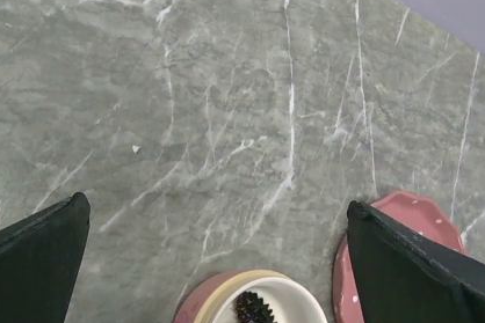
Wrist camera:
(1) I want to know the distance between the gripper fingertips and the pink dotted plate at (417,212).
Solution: 0.392 metres
